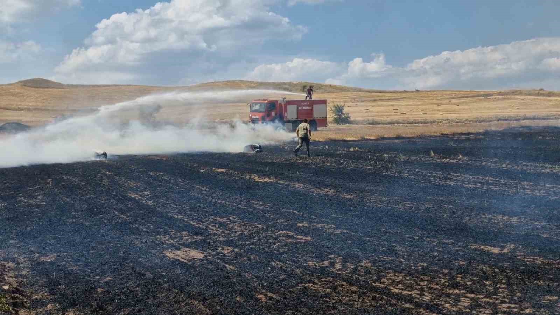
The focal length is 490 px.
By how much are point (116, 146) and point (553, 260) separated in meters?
26.7

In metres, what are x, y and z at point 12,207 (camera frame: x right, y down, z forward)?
(-7.04, 1.31, 12.82)

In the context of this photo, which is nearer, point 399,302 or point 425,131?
point 399,302

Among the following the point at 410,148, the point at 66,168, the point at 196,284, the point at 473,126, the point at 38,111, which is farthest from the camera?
the point at 38,111

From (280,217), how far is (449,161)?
11.9m

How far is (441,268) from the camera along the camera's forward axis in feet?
24.1

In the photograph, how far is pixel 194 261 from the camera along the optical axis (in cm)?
799

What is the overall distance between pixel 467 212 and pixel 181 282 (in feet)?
22.7

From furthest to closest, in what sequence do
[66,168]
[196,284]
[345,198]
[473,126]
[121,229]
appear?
[473,126] → [66,168] → [345,198] → [121,229] → [196,284]

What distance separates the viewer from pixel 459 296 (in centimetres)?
623

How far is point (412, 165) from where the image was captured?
758 inches

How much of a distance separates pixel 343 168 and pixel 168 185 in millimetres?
6866

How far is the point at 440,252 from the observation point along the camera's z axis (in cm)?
815

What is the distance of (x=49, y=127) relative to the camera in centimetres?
3064

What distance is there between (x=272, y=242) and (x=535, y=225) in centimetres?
527

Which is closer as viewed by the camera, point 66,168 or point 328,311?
point 328,311

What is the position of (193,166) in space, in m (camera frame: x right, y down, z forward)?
(-3.61, 0.39, 20.38)

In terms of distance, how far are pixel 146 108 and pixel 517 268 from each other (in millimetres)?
33789

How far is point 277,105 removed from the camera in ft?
124

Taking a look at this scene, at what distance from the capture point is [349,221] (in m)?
10.5

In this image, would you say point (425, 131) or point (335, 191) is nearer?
point (335, 191)

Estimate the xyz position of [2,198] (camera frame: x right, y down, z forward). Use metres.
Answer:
(-8.01, 1.19, 14.02)

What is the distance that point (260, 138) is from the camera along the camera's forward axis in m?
35.2
